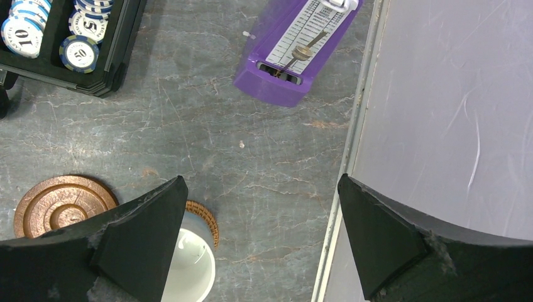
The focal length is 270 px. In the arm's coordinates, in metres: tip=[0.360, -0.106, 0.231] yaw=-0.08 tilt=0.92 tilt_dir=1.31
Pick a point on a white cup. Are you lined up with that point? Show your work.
White cup: pixel (191, 273)
Spot straight below the gripper: (227, 165)
Offset right in the picture ≈ -0.046 m
Offset up in the picture ≈ -0.126 m
Picture right, in the arm's axes = (cos(yaw), sin(yaw)) = (cos(-0.08), sin(-0.08)) = (0.997, -0.080)
Picture up, in the arm's axes = (-sin(yaw), cos(yaw)) = (0.080, 0.997)
Move = offset right × picture right + offset up × picture up = -0.046 × (0.997, -0.080) + (-0.126) × (0.080, 0.997) = (-0.056, -0.122) m
New position = tip + move = (0.360, -0.106) + (-0.056, -0.122) = (0.304, -0.228) m
Distance to move = √((-0.056)² + (-0.122)²) = 0.134 m
Lined up (within 0.02 m)? 0.134 ≥ 0.02, so no
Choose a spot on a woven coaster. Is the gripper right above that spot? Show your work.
Woven coaster: pixel (195, 207)
Spot straight below the gripper: (227, 165)
Offset right in the picture ≈ -0.043 m
Offset up in the picture ≈ -0.054 m
Picture right, in the arm's axes = (cos(yaw), sin(yaw)) = (cos(-0.08), sin(-0.08)) = (0.997, -0.080)
Picture up, in the arm's axes = (-sin(yaw), cos(yaw)) = (0.080, 0.997)
Move = offset right × picture right + offset up × picture up = -0.043 × (0.997, -0.080) + (-0.054) × (0.080, 0.997) = (-0.047, -0.050) m
New position = tip + move = (0.360, -0.106) + (-0.047, -0.050) = (0.313, -0.156) m
Distance to move = √((-0.047)² + (-0.050)²) = 0.069 m
Lined up (within 0.02 m)? 0.069 ≥ 0.02, so no
